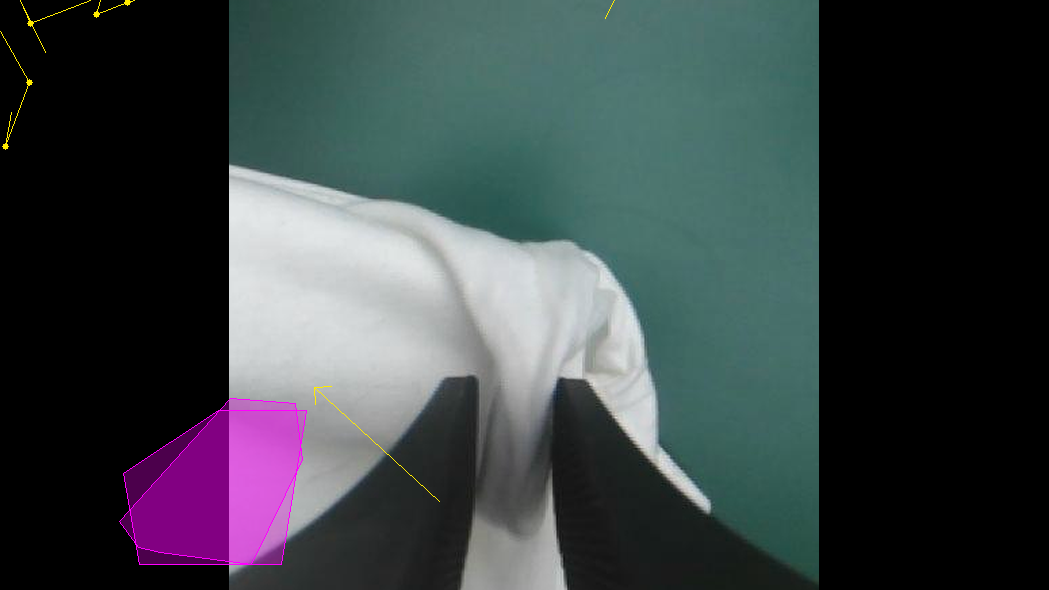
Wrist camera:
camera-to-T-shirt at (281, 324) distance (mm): 144
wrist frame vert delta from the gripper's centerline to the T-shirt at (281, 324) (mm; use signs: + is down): -8
